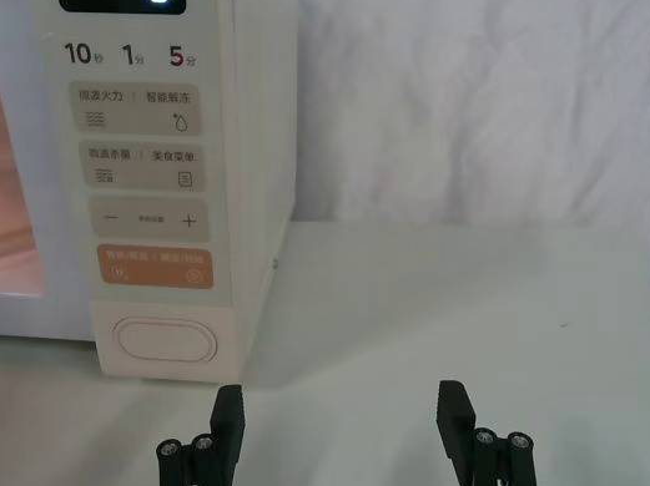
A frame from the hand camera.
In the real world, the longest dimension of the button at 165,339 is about 0.06 m.
